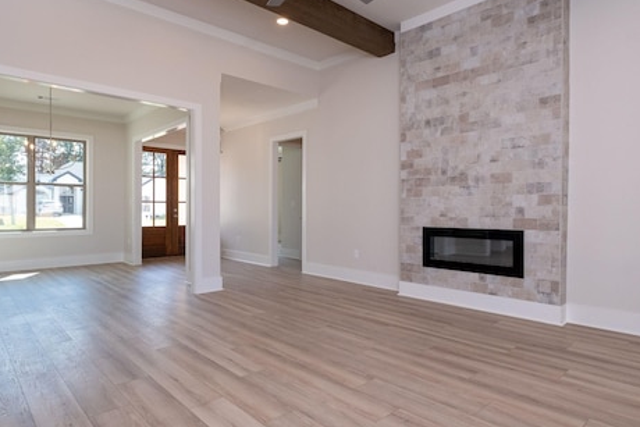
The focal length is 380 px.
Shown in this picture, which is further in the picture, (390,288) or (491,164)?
(390,288)

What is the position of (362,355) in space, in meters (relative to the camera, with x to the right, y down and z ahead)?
(0.32, 1.09, 2.94)

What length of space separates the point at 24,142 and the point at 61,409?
671 centimetres

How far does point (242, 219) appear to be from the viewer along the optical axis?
25.9ft

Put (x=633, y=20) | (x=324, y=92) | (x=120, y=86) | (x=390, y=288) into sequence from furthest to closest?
(x=324, y=92) > (x=390, y=288) > (x=120, y=86) > (x=633, y=20)

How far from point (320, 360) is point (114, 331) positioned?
6.38 feet

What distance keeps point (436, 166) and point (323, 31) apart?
2076 millimetres

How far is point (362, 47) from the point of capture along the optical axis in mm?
4944

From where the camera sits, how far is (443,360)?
283cm

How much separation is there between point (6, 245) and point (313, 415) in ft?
23.3

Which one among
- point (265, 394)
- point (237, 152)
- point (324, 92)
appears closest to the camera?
point (265, 394)

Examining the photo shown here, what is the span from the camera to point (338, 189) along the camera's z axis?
605cm

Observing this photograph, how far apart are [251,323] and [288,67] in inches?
155

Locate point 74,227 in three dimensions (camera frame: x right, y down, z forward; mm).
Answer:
(-4778, 271, 7489)

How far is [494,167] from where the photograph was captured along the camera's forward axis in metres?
4.11

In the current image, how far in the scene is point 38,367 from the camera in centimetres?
267

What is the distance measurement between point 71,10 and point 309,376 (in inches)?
167

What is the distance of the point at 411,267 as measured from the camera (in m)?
4.88

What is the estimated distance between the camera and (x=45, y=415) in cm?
206

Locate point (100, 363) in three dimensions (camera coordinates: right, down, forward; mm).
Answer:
(-1560, 1069, 2743)

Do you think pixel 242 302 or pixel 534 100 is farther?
pixel 242 302

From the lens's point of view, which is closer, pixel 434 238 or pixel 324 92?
pixel 434 238

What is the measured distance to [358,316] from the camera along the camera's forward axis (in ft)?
13.1
